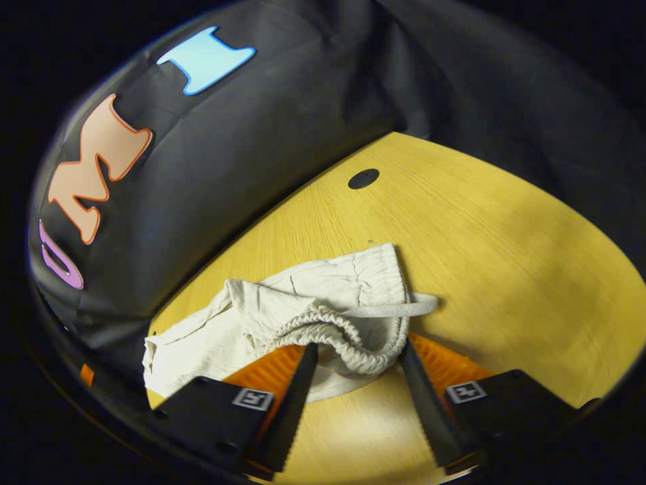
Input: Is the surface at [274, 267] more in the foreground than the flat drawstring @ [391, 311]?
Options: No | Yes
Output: No
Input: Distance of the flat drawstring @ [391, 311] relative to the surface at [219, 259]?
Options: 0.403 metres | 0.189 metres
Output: 0.403 metres
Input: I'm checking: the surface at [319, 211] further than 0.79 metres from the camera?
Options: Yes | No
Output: No
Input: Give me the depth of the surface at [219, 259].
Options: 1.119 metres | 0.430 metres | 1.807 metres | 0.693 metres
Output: 0.430 metres
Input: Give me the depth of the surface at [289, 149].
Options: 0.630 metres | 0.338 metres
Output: 0.338 metres
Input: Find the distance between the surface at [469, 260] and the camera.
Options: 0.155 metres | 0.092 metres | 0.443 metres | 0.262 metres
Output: 0.155 metres
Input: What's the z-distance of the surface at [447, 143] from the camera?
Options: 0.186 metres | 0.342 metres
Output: 0.342 metres
